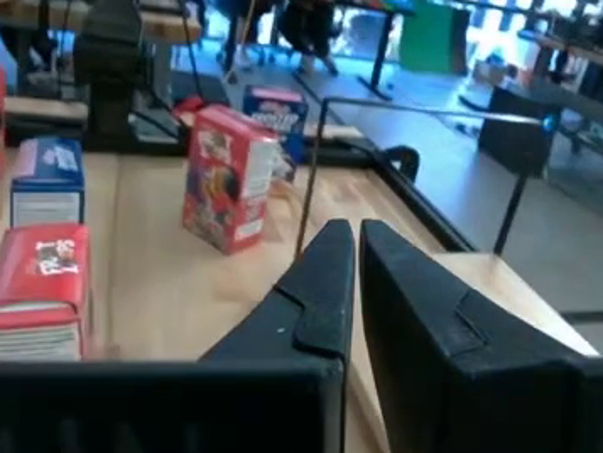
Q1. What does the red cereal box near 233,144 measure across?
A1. 0.082 metres.

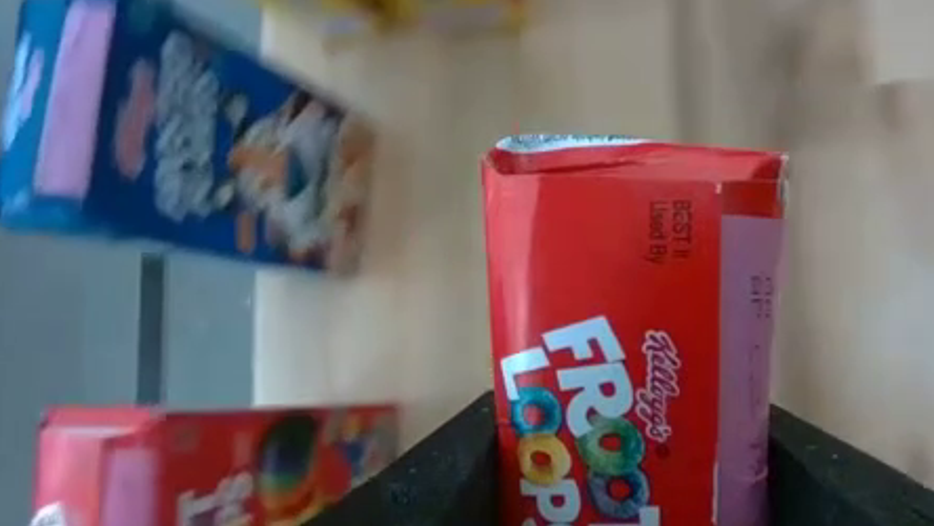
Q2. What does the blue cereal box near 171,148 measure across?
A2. 0.069 metres.

